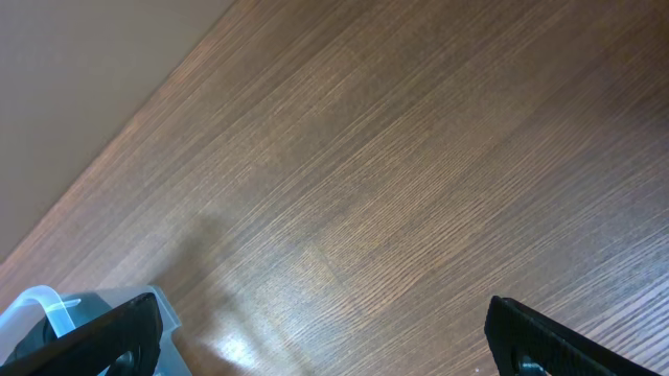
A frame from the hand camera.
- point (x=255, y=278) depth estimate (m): 0.38
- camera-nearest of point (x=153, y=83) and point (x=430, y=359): point (x=430, y=359)
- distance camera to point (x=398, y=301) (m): 0.34
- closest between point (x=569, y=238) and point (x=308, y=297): point (x=569, y=238)
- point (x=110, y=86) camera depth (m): 0.39
